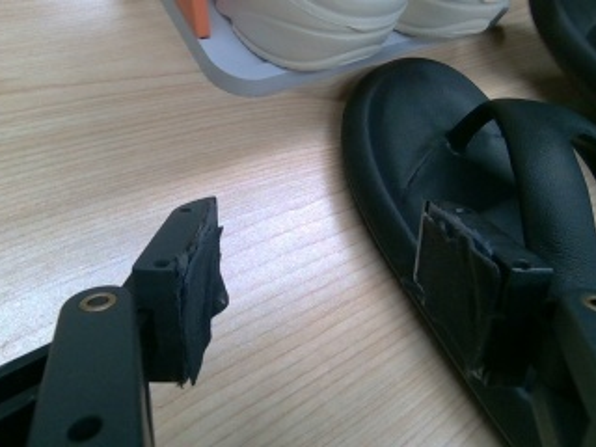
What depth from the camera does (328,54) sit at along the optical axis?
7.57 inches

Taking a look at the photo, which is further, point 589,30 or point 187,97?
point 589,30

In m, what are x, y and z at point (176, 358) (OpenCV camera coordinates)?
(-0.024, 0.026, 0.077)

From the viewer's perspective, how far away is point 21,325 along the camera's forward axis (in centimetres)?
13.3

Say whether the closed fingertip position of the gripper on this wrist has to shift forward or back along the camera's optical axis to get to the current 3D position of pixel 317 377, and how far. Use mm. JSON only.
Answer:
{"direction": "forward", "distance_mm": 46}

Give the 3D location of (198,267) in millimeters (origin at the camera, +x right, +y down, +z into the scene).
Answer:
(-21, 9, 86)

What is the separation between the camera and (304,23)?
0.584 ft

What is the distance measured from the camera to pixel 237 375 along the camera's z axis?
0.491 feet

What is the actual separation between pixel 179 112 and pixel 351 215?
0.311 ft

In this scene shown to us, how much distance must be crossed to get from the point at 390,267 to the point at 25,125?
170mm

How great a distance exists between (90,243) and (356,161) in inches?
4.75

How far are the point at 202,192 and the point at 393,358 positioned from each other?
4.28 inches

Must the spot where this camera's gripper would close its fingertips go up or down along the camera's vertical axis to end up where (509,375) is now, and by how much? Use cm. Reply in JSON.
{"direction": "down", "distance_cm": 2.4}

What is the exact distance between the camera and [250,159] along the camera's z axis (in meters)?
0.19

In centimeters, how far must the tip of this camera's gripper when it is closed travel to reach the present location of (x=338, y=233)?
7.7

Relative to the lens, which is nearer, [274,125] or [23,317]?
[23,317]

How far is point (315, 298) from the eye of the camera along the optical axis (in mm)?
172

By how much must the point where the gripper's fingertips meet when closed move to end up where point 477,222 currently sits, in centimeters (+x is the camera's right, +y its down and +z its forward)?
(3.5, -0.7, -2.1)

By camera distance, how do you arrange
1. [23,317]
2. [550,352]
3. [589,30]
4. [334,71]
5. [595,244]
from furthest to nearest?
[589,30] → [334,71] → [595,244] → [23,317] → [550,352]

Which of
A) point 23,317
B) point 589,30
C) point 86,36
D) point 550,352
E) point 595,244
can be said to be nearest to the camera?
point 550,352

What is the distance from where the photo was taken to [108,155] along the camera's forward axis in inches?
6.59

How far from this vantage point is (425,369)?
176mm

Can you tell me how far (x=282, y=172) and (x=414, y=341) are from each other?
0.10 m

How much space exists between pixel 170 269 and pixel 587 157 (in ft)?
0.65

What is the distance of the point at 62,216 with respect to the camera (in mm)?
151

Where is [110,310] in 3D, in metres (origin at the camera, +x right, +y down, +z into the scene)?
(-0.032, 0.015, 0.067)

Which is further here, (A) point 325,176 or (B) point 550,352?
(A) point 325,176
